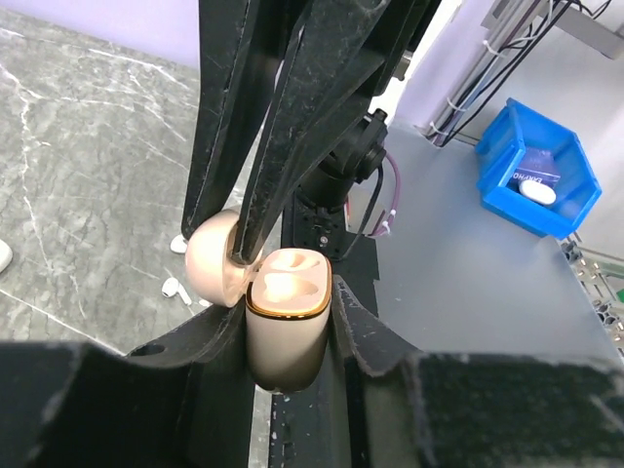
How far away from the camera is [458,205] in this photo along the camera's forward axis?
629 millimetres

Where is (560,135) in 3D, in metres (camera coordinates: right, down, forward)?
(0.478, -0.194, 0.723)

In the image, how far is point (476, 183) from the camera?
0.692 meters

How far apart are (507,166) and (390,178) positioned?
0.185 m

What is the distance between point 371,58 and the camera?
0.327 feet

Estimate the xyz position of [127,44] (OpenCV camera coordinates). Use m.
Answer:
(-0.305, -0.319, 0.627)

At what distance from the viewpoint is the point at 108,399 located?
1.24 inches

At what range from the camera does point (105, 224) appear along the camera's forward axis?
387mm

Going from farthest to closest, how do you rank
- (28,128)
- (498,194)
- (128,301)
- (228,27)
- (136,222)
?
(498,194) → (28,128) → (136,222) → (128,301) → (228,27)

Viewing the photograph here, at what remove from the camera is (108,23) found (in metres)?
0.605

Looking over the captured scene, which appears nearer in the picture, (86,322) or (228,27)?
(228,27)

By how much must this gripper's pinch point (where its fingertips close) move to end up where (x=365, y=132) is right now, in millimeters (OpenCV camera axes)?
(62, -126, 247)

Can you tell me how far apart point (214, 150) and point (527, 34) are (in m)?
0.681

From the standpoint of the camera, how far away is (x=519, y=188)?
0.678 m

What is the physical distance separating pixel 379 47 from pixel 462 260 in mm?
491

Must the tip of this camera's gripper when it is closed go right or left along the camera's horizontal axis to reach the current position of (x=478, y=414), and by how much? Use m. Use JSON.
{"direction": "right", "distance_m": 0.020}

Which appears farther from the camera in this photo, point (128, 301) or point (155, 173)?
point (155, 173)

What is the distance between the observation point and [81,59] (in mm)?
538

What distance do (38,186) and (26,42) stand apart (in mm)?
280

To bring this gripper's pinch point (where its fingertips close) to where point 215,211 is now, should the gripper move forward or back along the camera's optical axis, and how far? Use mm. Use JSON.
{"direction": "back", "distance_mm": 33}

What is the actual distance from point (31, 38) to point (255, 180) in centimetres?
62.8

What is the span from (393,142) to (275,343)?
65.2 cm

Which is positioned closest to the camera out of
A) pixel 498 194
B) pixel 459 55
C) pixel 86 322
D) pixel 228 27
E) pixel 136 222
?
pixel 228 27

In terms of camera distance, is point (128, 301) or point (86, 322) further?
point (128, 301)

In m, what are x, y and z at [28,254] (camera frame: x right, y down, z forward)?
(-0.254, 0.017, 0.341)

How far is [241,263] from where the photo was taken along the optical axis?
4.29 inches

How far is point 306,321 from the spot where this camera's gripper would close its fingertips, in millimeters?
51
